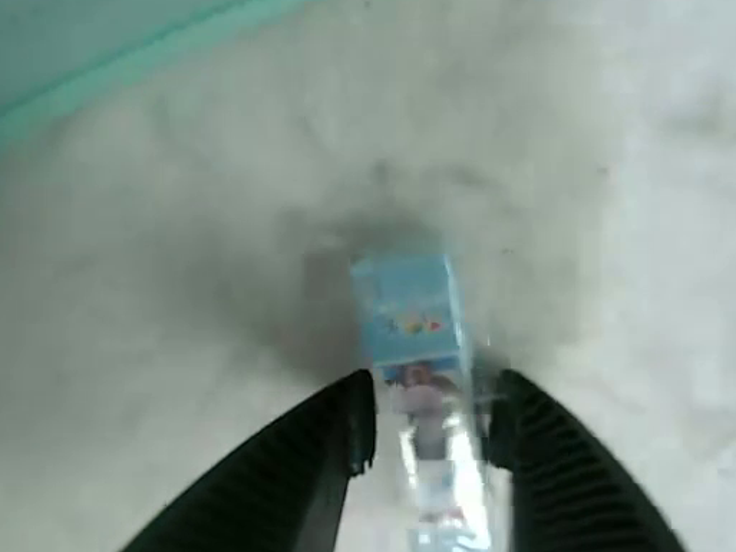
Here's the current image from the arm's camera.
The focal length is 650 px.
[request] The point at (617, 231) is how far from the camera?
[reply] Its depth is about 5 inches.
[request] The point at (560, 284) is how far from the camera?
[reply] Its depth is about 5 inches.
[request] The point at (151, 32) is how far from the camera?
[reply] Its depth is about 5 inches.
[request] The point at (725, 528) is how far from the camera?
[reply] Its depth is about 6 inches.
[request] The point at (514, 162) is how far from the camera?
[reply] Its depth is about 5 inches.
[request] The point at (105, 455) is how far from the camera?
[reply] Its depth is about 5 inches.
